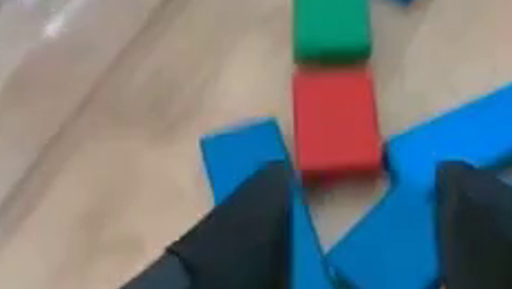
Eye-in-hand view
Prompt: To tow the red block located at (336, 109) toward the nearer side edge of the picture, do you pull it right?
A) no B) yes
Response: B

Prompt: In a selfie-style mirrored version of this photo, is the red block located at (336, 109) on the right side?
A) no B) yes
Response: A

Prompt: Treating the picture as a map oriented with north at the top, which is further south: the red block located at (336, 109) or the green block located at (332, 31)?
A) the red block B) the green block
Response: A

